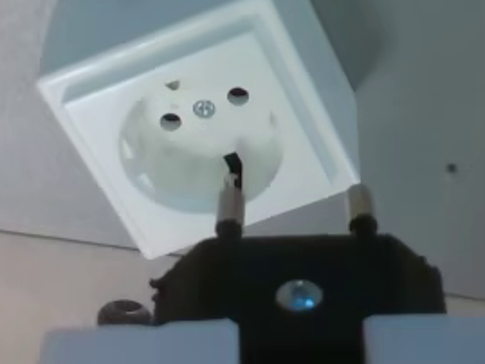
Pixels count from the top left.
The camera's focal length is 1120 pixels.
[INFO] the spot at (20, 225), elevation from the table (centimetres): 0.0
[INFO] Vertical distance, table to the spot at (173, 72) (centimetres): 4.7
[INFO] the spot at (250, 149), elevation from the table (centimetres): 3.5
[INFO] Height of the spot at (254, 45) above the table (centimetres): 4.7
